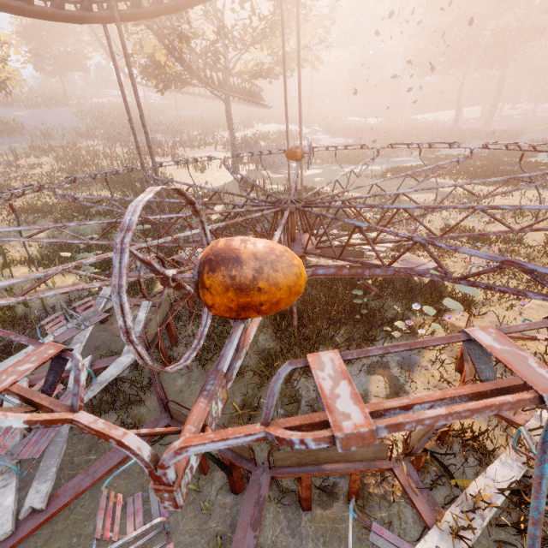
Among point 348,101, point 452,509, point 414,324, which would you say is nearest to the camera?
point 452,509

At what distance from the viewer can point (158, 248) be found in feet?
45.6

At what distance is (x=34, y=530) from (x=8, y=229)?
3.81m

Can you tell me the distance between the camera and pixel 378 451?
349 cm

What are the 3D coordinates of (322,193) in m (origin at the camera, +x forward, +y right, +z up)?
(17.66, 3.12, 5.16)

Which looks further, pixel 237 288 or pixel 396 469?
pixel 396 469

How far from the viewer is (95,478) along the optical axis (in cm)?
369

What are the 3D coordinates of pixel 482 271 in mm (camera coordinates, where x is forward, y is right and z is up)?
(2260, 1720, 25)

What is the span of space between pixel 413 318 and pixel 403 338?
3.18ft

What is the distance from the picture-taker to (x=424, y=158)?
91.3 ft

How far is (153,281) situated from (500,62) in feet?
211

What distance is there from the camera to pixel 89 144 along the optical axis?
32.0 metres

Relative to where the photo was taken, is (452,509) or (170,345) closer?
(452,509)

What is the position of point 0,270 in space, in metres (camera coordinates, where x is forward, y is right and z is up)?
(11.66, -11.64, 0.16)

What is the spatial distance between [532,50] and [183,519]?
3840 inches

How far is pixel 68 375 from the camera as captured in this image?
17.6 ft

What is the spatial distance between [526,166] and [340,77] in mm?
73873

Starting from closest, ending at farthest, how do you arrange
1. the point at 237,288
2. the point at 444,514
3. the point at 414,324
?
the point at 237,288
the point at 444,514
the point at 414,324

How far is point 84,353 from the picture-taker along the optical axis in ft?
23.9

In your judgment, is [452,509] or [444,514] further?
[452,509]

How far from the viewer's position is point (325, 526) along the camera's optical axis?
376cm

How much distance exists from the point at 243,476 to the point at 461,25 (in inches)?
2344

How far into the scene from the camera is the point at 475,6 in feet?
131
